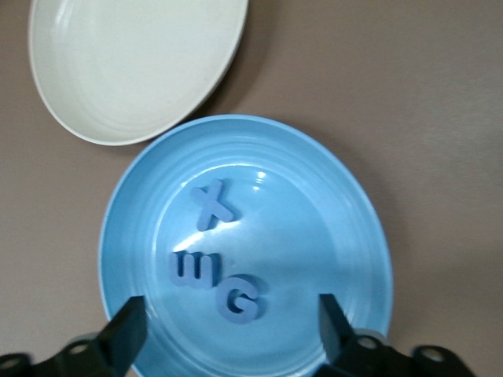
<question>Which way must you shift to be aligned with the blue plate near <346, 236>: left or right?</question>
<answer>For the blue plate near <346, 236>, it's right.</answer>
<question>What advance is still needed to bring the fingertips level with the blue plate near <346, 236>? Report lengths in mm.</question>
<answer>Around 17 millimeters forward.</answer>
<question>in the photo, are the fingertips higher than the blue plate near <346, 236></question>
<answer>No.</answer>
